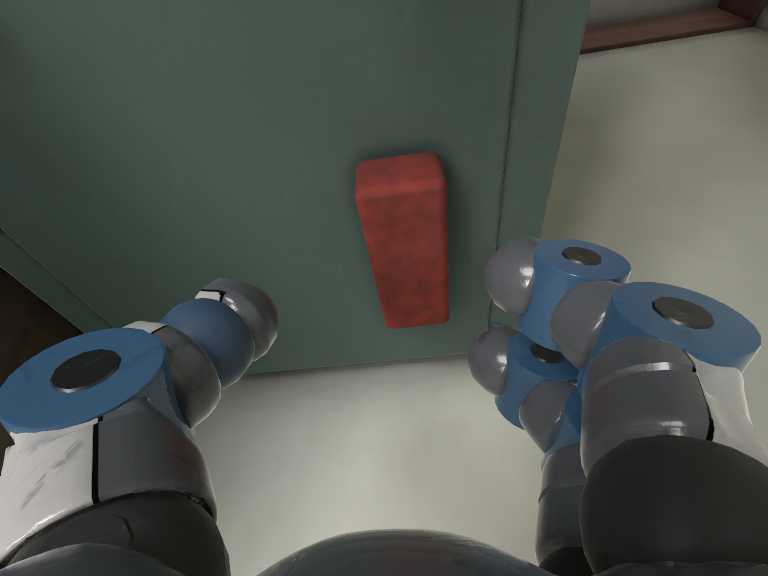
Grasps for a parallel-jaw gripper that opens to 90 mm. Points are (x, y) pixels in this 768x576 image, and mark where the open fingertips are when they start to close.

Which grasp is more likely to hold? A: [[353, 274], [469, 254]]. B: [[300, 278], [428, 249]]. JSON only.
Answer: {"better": "A", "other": "finger_hits_object"}

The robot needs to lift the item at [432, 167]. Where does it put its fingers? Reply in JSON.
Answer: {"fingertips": [[349, 248], [467, 234]]}

